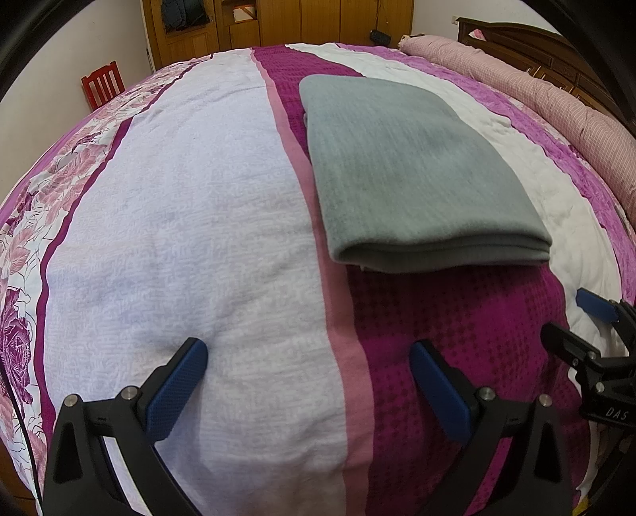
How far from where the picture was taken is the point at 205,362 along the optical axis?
0.089m

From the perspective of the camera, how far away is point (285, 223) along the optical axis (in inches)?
4.86

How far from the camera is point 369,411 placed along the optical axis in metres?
0.081

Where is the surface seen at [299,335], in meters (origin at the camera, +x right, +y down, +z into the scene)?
(-0.003, 0.026, 0.094)

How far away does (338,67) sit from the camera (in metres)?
0.368

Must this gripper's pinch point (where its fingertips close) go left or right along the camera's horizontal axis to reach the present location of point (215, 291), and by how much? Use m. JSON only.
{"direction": "left", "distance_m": 0.040}

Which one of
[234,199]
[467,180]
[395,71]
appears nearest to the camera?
[467,180]

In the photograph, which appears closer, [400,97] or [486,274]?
[486,274]

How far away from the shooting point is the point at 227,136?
17.9cm

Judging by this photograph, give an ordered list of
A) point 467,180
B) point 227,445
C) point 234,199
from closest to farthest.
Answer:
point 227,445 → point 467,180 → point 234,199

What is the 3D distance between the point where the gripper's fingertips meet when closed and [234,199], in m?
0.087

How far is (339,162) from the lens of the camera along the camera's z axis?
0.091 meters

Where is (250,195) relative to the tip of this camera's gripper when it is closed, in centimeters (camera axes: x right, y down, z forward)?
(-3.2, -7.8, 0.4)

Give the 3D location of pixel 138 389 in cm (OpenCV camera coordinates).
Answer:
(-5.8, 4.1, 6.2)

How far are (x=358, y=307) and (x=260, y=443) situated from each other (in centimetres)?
6.8

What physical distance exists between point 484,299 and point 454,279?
0.070 ft

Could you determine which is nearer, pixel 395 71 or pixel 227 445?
pixel 227 445

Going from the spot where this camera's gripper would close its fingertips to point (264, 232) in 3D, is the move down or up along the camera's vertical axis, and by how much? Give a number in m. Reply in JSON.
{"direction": "up", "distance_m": 0.054}

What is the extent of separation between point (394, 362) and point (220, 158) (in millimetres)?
171

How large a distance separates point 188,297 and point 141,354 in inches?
1.38

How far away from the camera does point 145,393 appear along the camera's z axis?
0.199 feet

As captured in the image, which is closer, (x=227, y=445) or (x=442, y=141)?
(x=227, y=445)

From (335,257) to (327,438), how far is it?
0.067m

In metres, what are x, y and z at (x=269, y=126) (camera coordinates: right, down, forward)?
(-0.032, -0.127, 0.185)

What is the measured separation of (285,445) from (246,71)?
0.554 metres

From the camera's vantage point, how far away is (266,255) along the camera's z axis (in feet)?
0.371

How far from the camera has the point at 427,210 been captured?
84mm
